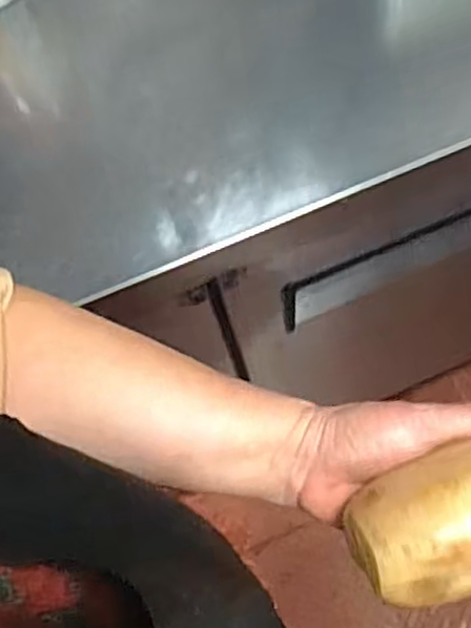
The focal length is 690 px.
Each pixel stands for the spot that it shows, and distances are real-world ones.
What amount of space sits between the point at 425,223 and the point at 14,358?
473mm

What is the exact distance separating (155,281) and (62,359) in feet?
0.864

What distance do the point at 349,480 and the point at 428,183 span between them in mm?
368

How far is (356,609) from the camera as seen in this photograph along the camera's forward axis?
43.47 inches

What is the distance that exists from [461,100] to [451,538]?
1.567ft

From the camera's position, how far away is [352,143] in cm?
62.6

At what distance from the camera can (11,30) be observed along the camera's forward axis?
2.446ft

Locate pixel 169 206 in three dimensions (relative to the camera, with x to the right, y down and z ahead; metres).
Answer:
(-0.049, -0.081, 0.613)

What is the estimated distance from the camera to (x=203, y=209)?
60.8 cm

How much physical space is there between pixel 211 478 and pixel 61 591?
15.0cm

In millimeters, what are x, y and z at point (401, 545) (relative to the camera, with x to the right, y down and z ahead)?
(71, 100, 278)

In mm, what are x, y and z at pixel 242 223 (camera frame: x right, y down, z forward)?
(9, -68, 596)

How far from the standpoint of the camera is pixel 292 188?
1.977 ft

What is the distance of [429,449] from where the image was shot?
329 millimetres

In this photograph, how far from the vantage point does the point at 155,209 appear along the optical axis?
61.4cm

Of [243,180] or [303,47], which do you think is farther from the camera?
[303,47]

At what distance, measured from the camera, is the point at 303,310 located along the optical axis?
30.11 inches

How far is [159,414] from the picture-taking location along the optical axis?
34.0 centimetres

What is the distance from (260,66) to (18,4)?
22.0 cm
